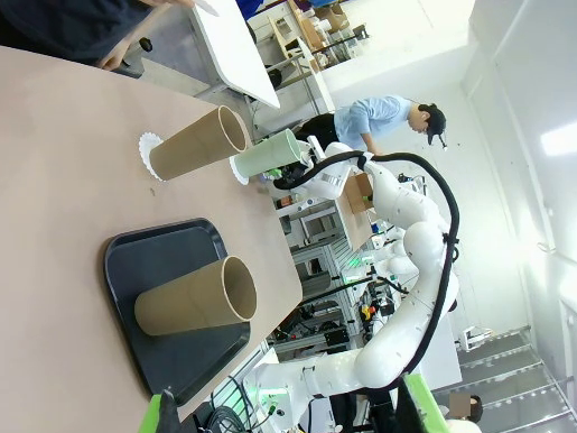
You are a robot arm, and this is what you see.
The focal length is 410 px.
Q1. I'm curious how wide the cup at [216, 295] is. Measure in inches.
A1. 2.8 inches

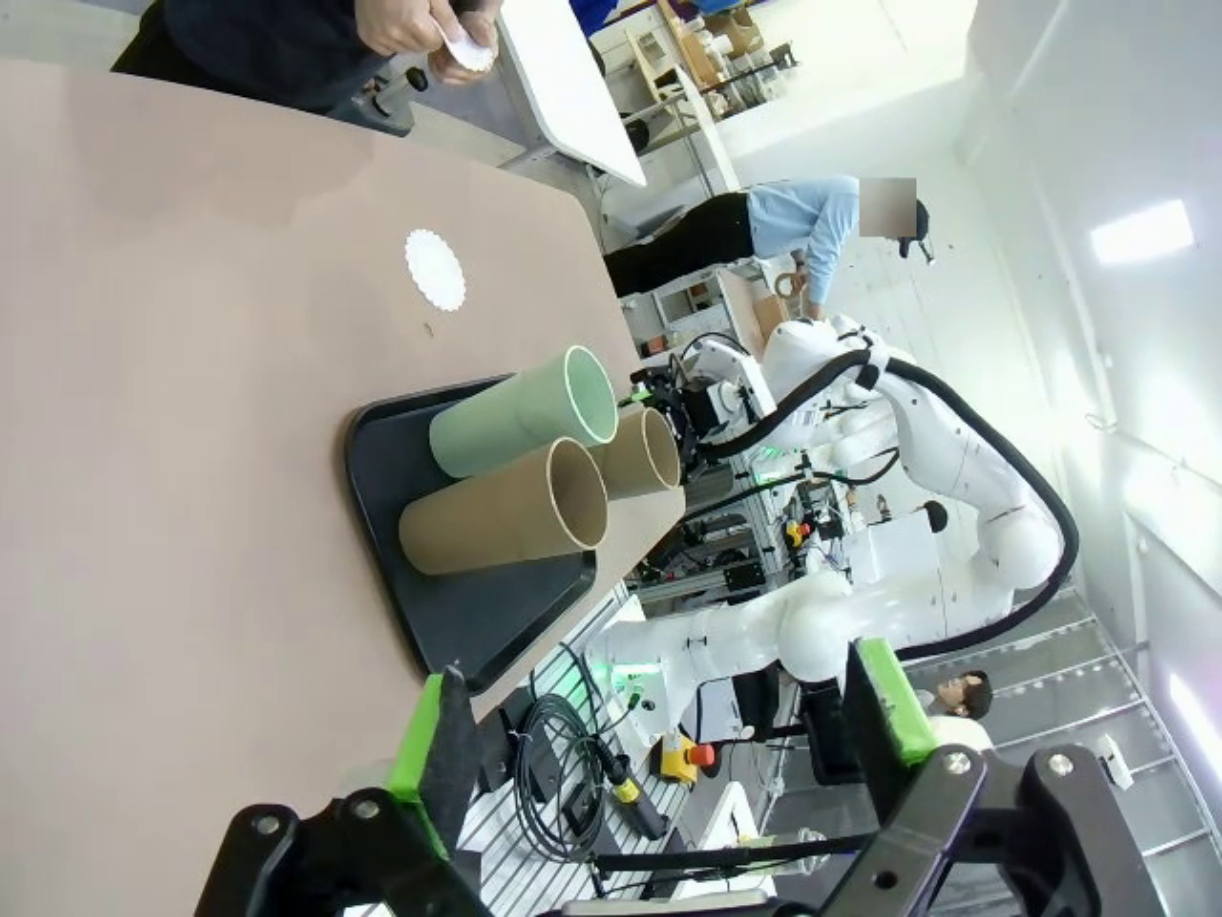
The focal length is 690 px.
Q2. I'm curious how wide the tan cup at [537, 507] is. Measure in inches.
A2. 2.9 inches

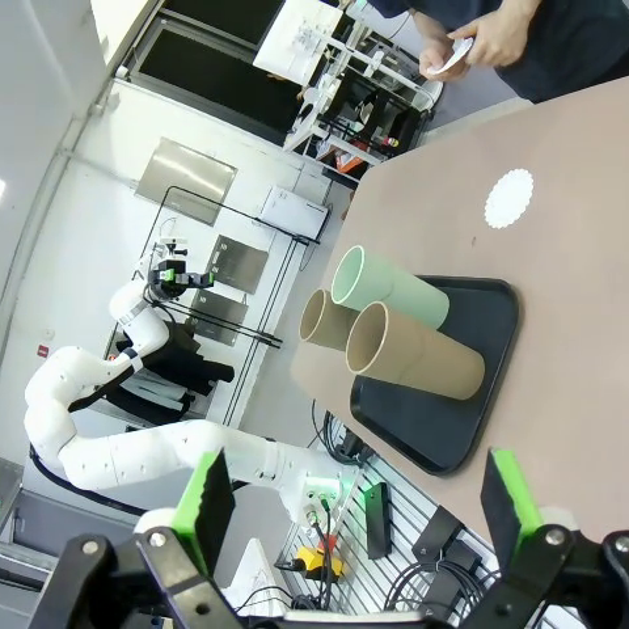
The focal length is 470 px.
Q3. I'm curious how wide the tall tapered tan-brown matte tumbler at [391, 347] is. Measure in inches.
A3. 2.8 inches

